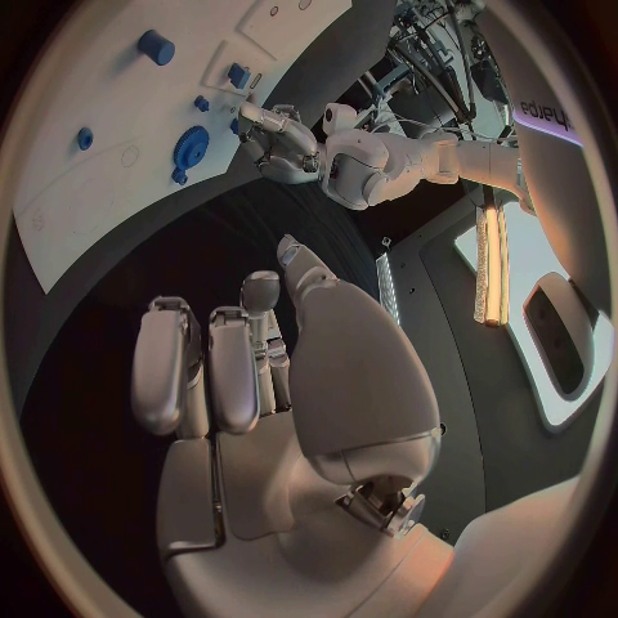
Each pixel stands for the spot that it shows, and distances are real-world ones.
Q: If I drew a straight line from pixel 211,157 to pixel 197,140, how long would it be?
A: about 0.09 m
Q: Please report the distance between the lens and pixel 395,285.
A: about 2.26 m
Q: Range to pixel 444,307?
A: about 1.51 m
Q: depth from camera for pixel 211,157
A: about 0.26 m
